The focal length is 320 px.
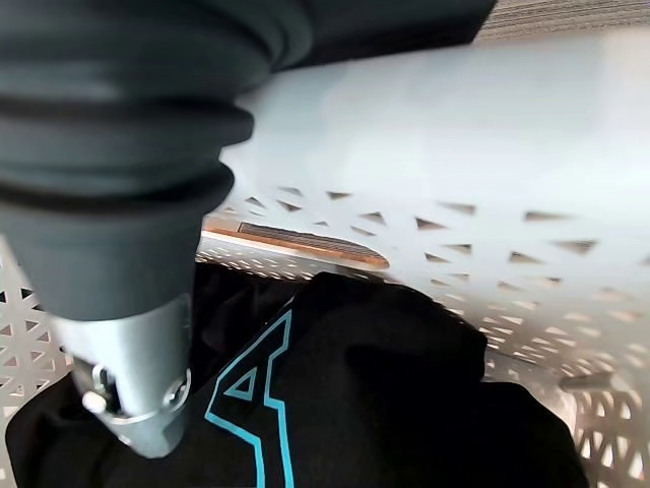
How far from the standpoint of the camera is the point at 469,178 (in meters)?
0.07

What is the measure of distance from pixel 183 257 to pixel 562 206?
0.277 ft

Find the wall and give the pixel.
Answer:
(457,235)

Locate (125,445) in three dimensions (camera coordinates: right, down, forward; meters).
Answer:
(-0.085, 0.086, 0.149)

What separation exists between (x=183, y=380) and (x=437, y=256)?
92mm

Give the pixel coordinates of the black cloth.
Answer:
[406, 407]

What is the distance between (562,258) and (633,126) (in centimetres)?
4.4

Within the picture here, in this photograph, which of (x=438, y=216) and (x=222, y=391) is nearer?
(x=438, y=216)

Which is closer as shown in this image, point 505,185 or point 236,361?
point 505,185

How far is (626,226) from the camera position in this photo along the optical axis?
0.227 ft

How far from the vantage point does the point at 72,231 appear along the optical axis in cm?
5.4

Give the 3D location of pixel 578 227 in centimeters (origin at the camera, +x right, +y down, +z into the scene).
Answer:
(6.3, -0.8, 7.5)

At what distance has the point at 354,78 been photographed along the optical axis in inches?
2.91

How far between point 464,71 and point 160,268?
73 mm

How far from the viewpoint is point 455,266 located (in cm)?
11.6

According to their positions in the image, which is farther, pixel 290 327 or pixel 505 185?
pixel 290 327

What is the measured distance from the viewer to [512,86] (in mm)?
62

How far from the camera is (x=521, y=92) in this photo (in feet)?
0.20

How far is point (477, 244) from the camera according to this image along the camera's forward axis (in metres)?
0.10
